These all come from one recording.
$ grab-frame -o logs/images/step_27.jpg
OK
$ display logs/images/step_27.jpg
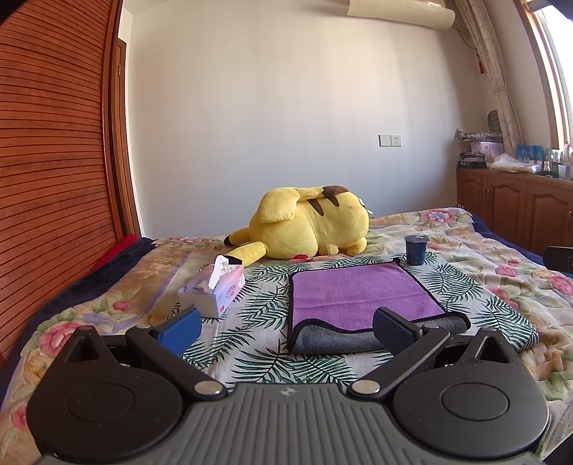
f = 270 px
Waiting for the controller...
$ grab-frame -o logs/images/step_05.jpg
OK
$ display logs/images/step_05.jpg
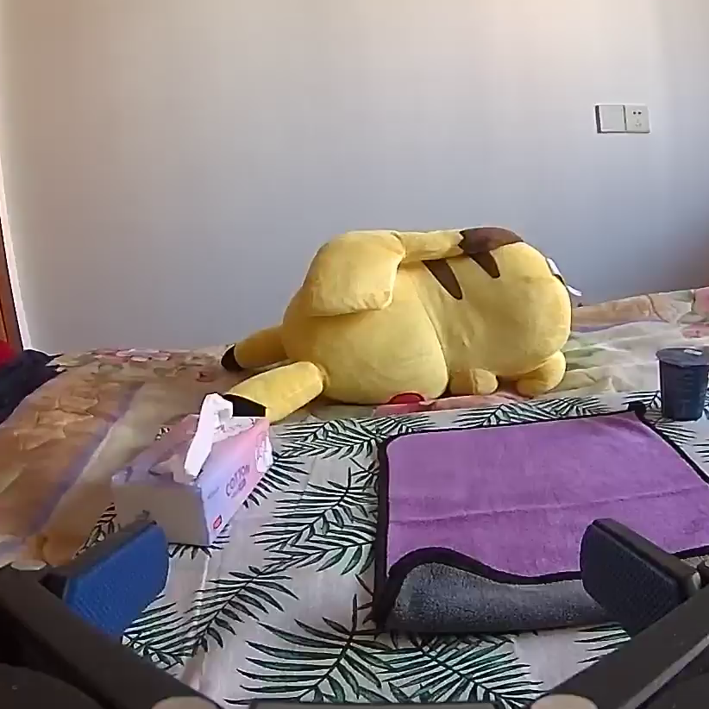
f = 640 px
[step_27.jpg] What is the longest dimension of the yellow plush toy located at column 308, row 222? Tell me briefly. around 0.377 m
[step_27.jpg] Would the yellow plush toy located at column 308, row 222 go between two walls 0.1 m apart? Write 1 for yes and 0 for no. 0
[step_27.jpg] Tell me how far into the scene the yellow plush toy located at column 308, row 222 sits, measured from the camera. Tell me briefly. I'd say 0.810 m.
